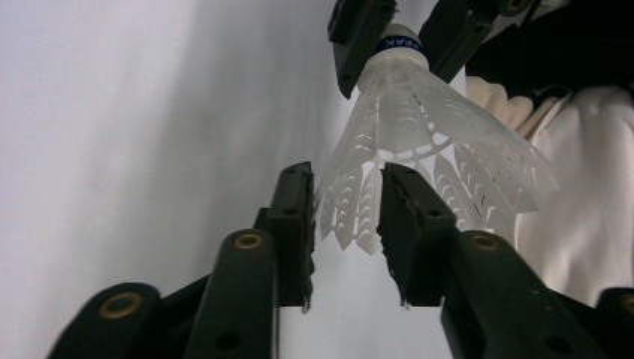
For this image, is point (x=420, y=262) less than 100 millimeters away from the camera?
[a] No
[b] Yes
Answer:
[b]
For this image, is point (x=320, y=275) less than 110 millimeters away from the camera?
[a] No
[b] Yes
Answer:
[a]
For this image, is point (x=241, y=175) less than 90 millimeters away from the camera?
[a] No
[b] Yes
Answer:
[a]
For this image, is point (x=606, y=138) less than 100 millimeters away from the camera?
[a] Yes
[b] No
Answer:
[b]
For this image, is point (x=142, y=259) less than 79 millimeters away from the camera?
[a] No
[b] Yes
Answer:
[a]
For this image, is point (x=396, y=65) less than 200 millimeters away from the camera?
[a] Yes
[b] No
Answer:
[a]
